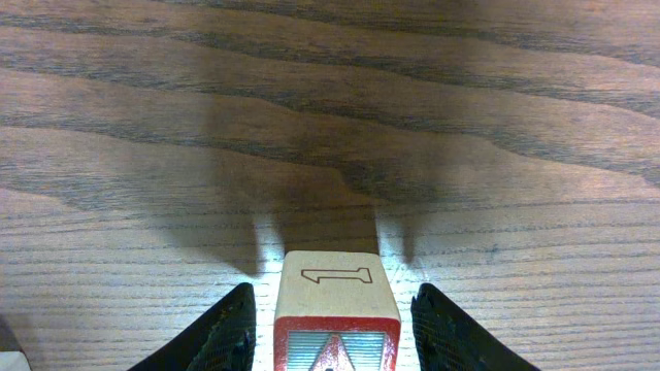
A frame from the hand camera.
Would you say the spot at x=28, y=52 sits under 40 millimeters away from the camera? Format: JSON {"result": false}
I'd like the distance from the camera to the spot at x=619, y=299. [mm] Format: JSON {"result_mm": 115}
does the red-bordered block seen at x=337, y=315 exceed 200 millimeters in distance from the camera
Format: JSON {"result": false}
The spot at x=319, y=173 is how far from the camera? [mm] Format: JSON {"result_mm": 96}
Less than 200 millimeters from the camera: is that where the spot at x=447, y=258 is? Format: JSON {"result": true}
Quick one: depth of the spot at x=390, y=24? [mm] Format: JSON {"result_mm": 84}
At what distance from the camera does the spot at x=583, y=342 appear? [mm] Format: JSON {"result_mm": 120}
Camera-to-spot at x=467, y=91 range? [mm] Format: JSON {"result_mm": 90}
